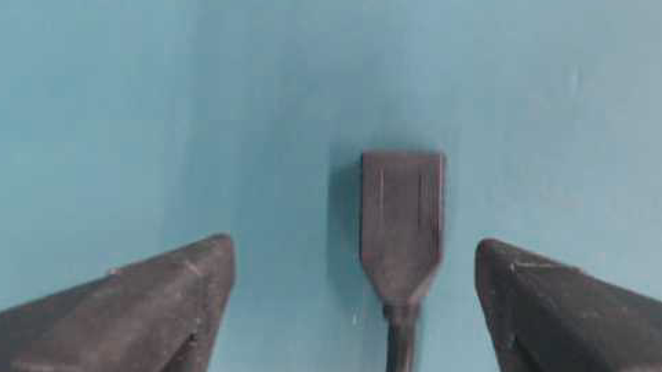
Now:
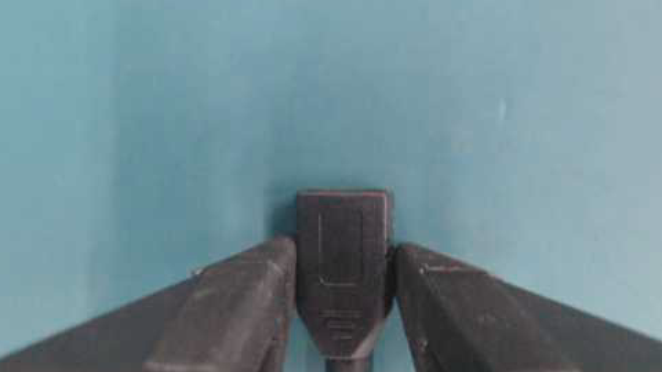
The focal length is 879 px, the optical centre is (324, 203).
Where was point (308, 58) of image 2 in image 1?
[386, 25]
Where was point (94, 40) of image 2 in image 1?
[198, 2]
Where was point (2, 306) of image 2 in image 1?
[100, 233]
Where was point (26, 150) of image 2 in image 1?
[132, 96]
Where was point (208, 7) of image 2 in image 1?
out of view
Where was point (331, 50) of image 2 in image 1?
[408, 19]
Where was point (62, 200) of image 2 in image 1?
[161, 141]
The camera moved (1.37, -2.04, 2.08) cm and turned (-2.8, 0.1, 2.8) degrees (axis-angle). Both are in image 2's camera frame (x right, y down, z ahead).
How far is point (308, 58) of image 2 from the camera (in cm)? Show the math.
In image 1: (386, 25)
Lens distortion: small
Without the rotation = (386, 25) rotated by (2.8, -0.1, -2.8) degrees = (375, -23)
Shift in y = -23 − 58 = -81 px
Pixels from centre = -23 − 203 = -226 px
Depth = (focal length × move down − pixels from centre × move ahead) ÷ shift = (879 × (-2.04) − (-226) × 2.08) ÷ (-81) = (-1793.16 − (-470.08)) ÷ (-81) = -1323.08 ÷ (-81) = 16.3 cm
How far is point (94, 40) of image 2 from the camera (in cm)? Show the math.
In image 1: (198, 2)
Lens distortion: small
Without the rotation = (198, 2) rotated by (2.8, -0.1, -2.8) degrees = (184, -37)
Shift in x = 184 − 94 = 90 px
Pixels from centre = 184 − 324 = -140 px
Depth = (focal length × move right − pixels from centre × move ahead) ÷ shift = (879 × 1.37 − (-140) × 2.08) ÷ 90 = (1204.23 − (-291.2)) ÷ 90 = 1495.43 ÷ 90 = 16.6 cm
